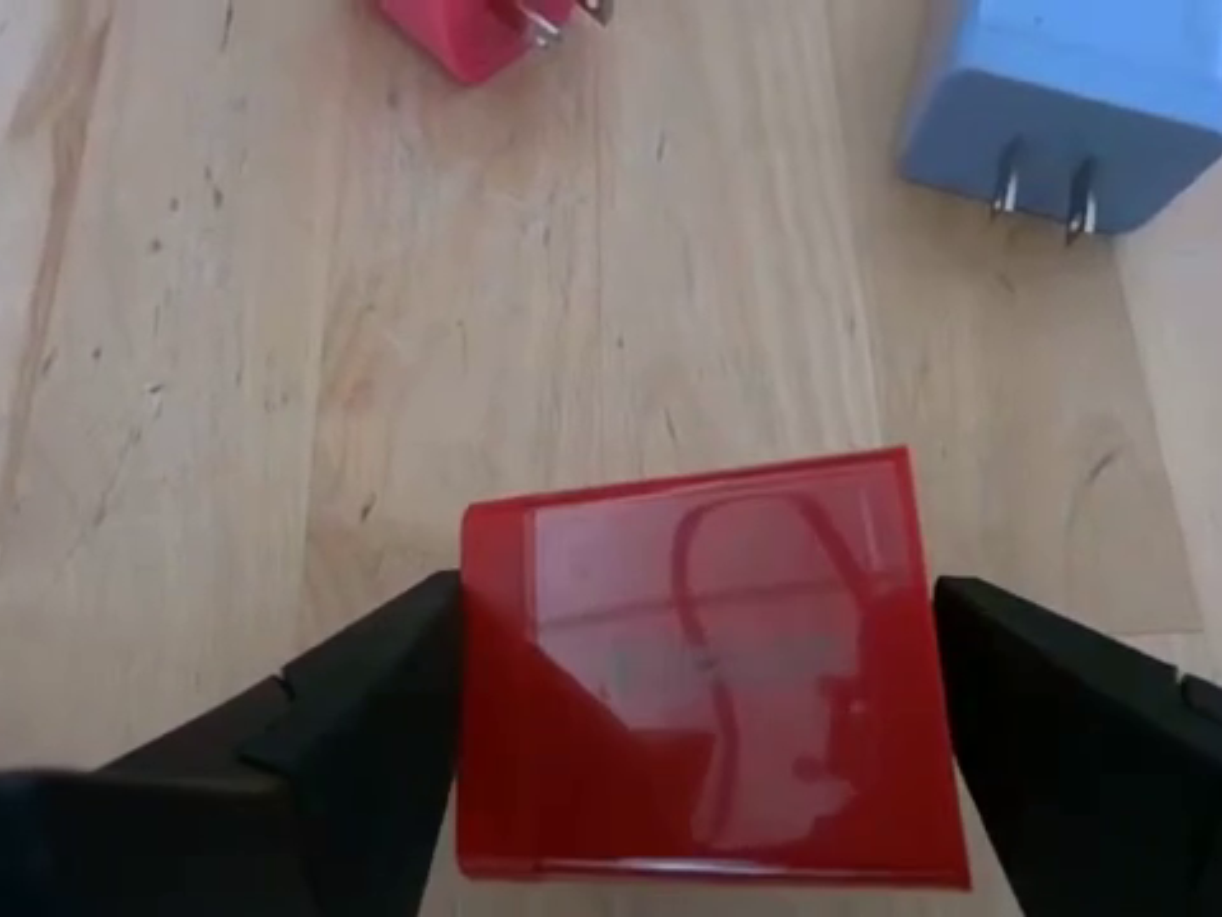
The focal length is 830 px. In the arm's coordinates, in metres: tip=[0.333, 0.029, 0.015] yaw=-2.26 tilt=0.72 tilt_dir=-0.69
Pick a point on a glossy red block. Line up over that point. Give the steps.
Glossy red block: at (693, 668)
Where the gripper would land: (694, 599)
Error right in the image ≈ -0.002 m
Error up in the image ≈ -0.012 m
Image right, in the arm's axes = (cos(yaw), sin(yaw)) = (cos(-2.26), sin(-2.26)) = (-0.636, -0.772)
Image up, in the arm's axes = (-sin(yaw), cos(yaw)) = (0.772, -0.636)
Move = error right * image right + error up * image up = -0.002 * (-0.636, -0.772) + (-0.012) * (0.772, -0.636) = (-0.008, 0.009) m
Goal = tip + move = (0.333, 0.029) + (-0.008, 0.009) = (0.325, 0.038) m
Distance to move = sqrt((-0.008)^2 + 0.009^2) = 0.012 m
Lined up already (within 0.02 m)? 0.012 < 0.02, so yes
